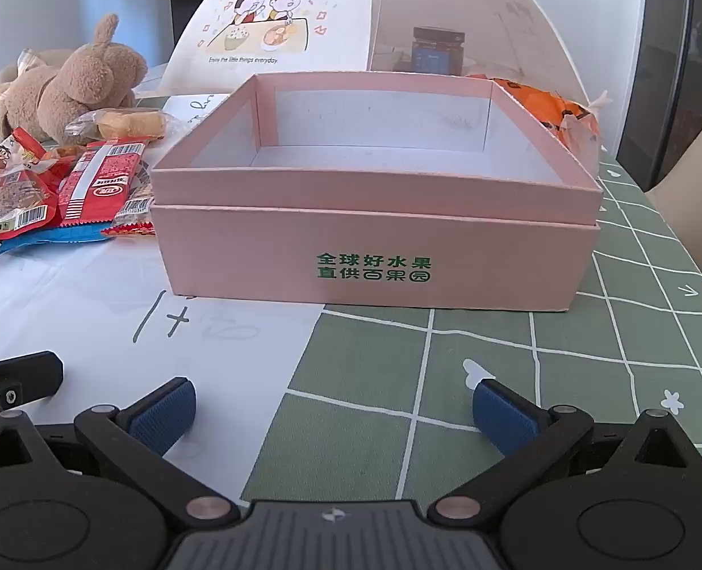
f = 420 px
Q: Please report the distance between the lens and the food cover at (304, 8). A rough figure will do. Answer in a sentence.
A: In camera coordinates, the food cover at (304, 8) has a depth of 43 centimeters.
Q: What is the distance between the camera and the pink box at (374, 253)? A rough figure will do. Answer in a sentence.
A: The depth of the pink box at (374, 253) is 20 centimeters.
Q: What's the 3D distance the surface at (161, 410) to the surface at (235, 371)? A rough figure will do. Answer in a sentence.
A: distance from the surface at (161, 410) to the surface at (235, 371) is roughly 8 centimeters
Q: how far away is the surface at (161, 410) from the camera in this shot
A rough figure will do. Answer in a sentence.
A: The surface at (161, 410) sits 11 centimeters from the camera.
